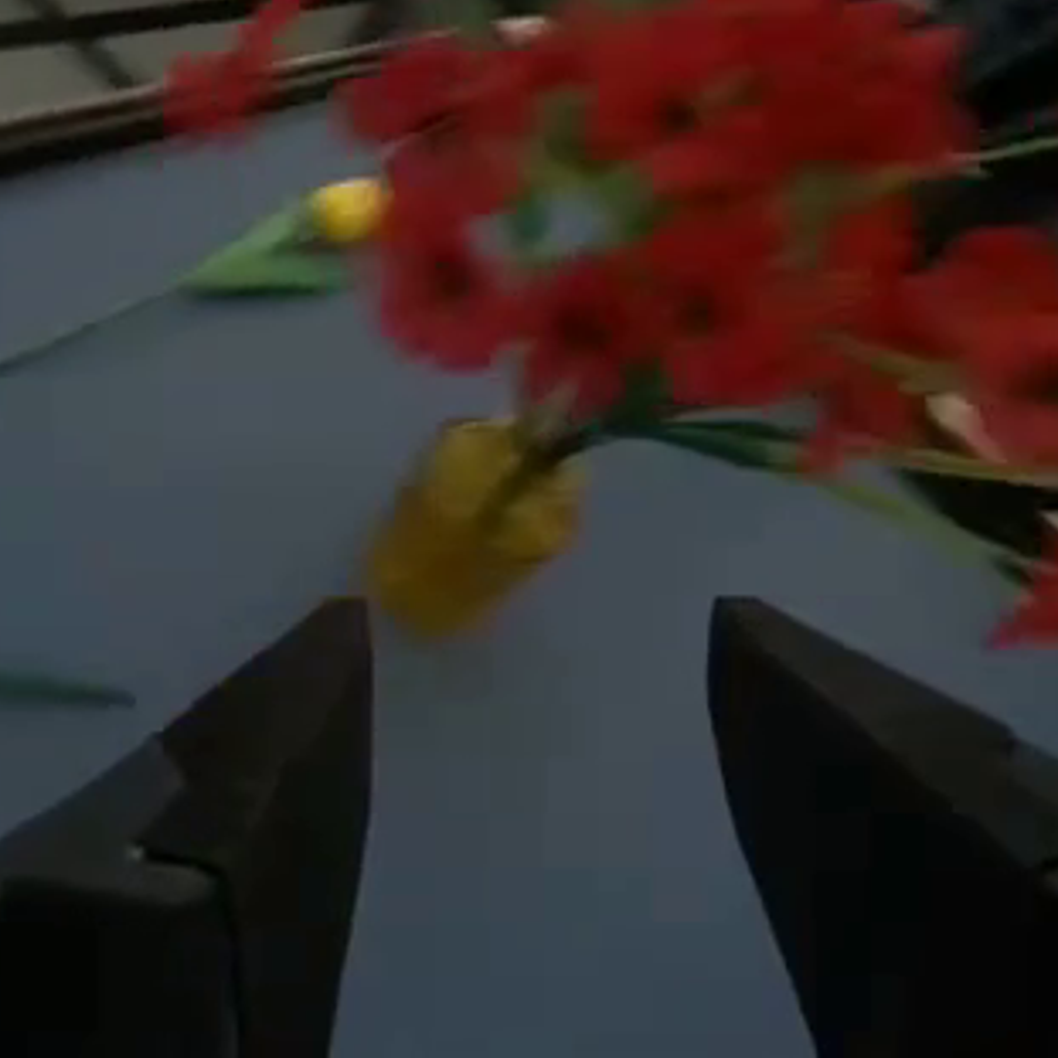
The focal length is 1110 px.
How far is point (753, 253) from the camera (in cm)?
23.5
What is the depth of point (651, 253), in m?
0.234
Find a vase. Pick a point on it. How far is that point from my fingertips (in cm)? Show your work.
Where the fingertips would meet: pixel (544, 651), depth ≈ 11.0 cm
Vase: pixel (477, 529), depth ≈ 44.5 cm
Ahead = object depth − fingertip depth = 44.5 − 11.0 = 33.5 cm
Right of the fingertips ≈ 0.4 cm
Down from the fingertips ≈ 0.9 cm
Total distance = √(ahead² + right² + down²) = √(33.5² + 0.4² + 0.9²) = 33.5 cm
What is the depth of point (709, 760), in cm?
53.4
